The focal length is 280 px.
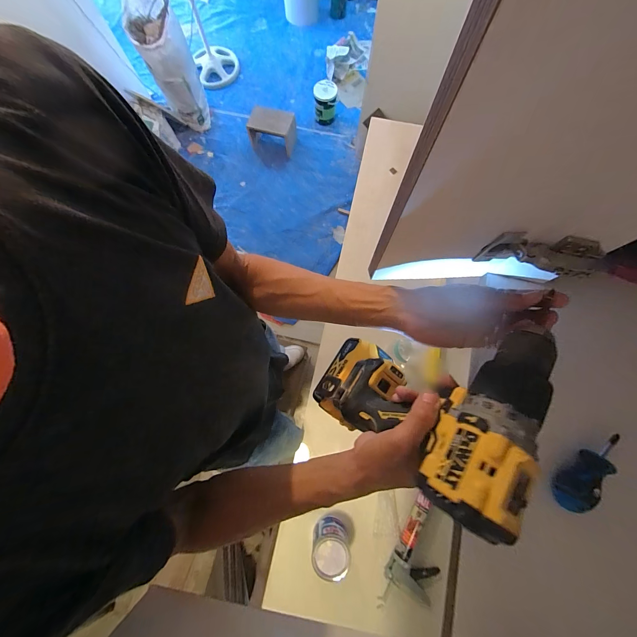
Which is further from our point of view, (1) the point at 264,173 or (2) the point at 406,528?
(1) the point at 264,173

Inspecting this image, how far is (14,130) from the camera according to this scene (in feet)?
0.471

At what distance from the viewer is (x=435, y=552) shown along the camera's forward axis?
2.855ft

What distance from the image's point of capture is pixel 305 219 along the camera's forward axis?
2.119 metres

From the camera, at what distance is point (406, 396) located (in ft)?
0.977

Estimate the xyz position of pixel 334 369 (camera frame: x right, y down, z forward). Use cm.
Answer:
(2.3, 7.2, 40.2)

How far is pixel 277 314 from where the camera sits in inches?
15.68

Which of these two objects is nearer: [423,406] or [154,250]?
[154,250]

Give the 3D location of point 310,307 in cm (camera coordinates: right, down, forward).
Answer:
(-1.1, -1.4, 36.5)

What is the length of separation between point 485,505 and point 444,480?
0.092ft

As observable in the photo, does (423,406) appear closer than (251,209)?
Yes

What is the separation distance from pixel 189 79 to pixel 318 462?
2.673m

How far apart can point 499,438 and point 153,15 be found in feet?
9.424

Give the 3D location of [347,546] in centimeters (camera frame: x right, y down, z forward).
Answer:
(7.8, 62.1, 77.2)

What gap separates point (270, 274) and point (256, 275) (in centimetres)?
2.0

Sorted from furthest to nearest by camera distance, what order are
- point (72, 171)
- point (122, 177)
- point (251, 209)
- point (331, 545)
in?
point (251, 209), point (331, 545), point (122, 177), point (72, 171)

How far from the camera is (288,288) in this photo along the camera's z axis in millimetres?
373

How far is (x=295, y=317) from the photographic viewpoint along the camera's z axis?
1.272ft

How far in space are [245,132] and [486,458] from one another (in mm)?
2721

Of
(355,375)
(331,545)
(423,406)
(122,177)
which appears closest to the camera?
(122,177)

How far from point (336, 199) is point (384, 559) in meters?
2.064

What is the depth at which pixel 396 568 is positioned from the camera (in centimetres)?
81.2

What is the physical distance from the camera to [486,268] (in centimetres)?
34.8
